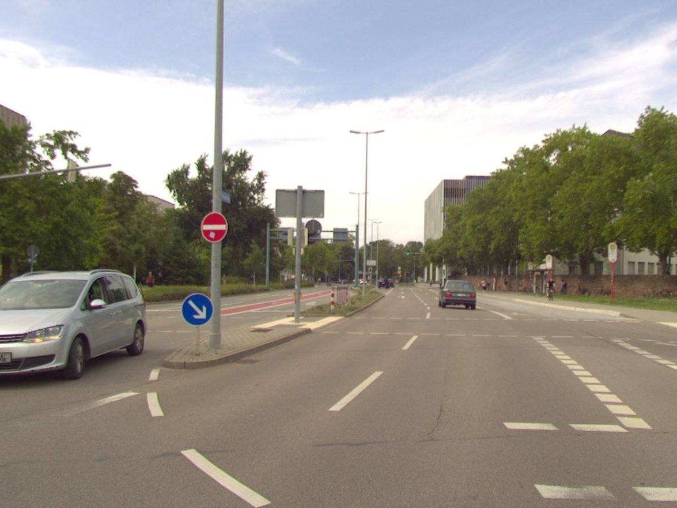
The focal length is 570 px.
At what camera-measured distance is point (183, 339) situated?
14680mm

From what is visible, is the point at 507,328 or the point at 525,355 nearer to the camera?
the point at 525,355

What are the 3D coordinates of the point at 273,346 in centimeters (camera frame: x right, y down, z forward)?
(-142, 199, 1263)

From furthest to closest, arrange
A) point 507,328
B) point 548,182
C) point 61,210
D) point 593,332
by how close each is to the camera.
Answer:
point 548,182 → point 61,210 → point 507,328 → point 593,332

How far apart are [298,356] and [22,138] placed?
111ft

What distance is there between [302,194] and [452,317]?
7553 mm

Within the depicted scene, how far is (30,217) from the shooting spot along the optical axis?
36.5 meters

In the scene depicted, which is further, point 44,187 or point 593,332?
point 44,187

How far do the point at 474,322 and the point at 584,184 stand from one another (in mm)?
41250

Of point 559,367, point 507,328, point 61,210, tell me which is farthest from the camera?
point 61,210

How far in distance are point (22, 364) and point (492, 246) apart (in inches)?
2534

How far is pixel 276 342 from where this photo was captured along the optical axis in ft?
43.3

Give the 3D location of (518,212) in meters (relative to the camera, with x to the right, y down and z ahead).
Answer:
(21.31, -4.77, 67.96)

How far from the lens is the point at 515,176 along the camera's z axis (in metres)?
71.5

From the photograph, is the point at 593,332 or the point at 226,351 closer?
the point at 226,351

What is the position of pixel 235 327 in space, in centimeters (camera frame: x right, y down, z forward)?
(-297, 207, 1657)

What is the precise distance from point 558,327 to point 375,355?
8.71m

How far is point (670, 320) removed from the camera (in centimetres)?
2031

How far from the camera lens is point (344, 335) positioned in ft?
49.2

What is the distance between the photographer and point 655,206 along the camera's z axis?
47.4m

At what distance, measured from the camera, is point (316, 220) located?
19.8 metres

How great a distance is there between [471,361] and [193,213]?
68.6 m

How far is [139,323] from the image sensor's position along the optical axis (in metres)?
11.8
